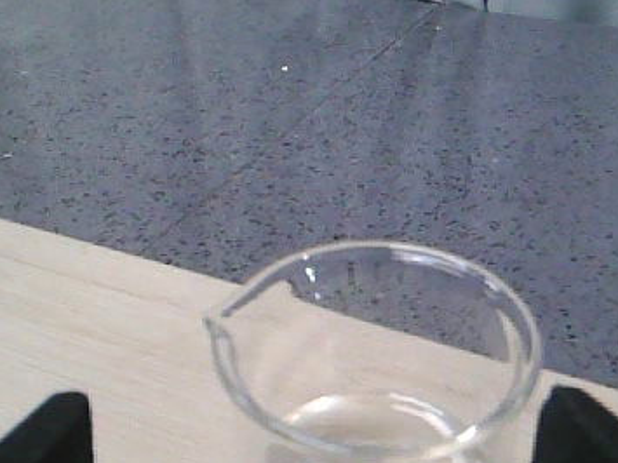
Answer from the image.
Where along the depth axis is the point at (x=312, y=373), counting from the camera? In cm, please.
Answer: 19.5 cm, roughly.
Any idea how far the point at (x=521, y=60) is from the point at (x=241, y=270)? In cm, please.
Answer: They're about 22.9 cm apart.
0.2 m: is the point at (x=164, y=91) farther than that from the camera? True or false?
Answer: true
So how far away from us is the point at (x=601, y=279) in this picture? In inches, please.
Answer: 10.6 in, roughly.
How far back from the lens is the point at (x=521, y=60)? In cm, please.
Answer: That's 43.7 cm.
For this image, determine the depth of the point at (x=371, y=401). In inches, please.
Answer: 7.7 in from the camera.
